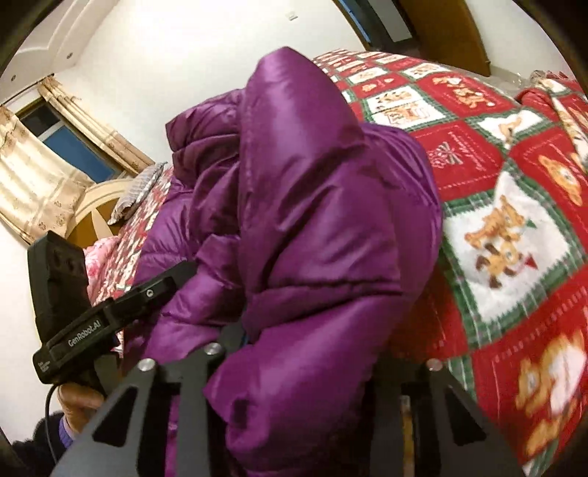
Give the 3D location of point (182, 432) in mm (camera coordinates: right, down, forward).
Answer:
(-29, 49, 43)

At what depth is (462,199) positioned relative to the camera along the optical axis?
10.5 cm

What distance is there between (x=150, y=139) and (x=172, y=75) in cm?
69.9

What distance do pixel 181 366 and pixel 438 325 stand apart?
0.366 ft

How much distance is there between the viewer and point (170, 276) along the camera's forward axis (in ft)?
0.551

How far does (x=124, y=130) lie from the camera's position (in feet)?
5.278

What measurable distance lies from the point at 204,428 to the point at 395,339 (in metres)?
0.089

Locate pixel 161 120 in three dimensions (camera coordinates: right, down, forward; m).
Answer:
(-1.206, -1.288, 1.643)

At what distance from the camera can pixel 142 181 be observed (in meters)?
1.287

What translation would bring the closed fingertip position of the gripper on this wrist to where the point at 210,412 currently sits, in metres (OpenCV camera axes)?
(-0.024, 0.010, -0.077)

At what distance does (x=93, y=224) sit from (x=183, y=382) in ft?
5.861

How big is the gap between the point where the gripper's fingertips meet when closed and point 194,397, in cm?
7.9

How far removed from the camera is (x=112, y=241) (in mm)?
968

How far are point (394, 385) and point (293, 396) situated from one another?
0.121 feet

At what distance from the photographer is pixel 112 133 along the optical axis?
132.0cm

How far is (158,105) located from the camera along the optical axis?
5.002ft

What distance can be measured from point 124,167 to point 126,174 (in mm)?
66

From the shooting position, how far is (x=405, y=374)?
6.6cm

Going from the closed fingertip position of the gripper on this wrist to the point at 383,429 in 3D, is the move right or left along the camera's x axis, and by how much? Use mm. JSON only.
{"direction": "right", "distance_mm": 25}

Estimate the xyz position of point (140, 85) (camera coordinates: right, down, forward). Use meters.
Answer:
(-1.362, -1.572, 1.320)

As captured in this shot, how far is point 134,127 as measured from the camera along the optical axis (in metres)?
1.625
